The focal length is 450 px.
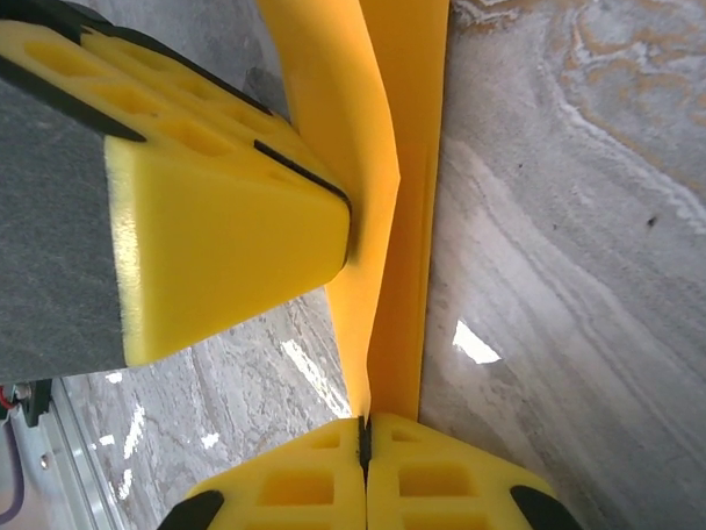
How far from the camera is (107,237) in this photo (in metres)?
0.062

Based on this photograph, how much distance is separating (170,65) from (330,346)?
71 millimetres

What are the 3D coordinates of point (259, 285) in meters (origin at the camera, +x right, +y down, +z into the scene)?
(-0.015, 0.003, 0.075)

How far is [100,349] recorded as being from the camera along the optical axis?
70mm

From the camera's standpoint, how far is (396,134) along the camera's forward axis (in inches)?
3.10

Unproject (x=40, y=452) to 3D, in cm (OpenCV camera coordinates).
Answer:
(-22.6, 13.5, 32.7)

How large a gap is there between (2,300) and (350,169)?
0.060 meters

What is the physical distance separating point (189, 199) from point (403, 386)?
0.170 ft

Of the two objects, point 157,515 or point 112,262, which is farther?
point 157,515

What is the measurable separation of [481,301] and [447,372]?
16mm

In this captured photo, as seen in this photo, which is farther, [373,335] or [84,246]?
[373,335]

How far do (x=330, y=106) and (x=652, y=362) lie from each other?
0.232ft

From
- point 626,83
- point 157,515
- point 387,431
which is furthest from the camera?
point 157,515

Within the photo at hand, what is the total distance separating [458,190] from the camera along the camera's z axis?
80mm

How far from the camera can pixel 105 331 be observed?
68mm

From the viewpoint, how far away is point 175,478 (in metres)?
0.172

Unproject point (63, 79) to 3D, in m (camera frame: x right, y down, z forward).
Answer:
(-0.041, -0.026, 0.065)

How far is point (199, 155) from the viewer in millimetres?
66

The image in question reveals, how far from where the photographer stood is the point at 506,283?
7.5 centimetres

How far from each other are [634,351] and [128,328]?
2.88 inches

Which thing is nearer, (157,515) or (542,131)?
(542,131)

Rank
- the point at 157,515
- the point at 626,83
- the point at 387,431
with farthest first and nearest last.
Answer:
the point at 157,515, the point at 387,431, the point at 626,83

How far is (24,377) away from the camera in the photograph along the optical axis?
2.88 inches
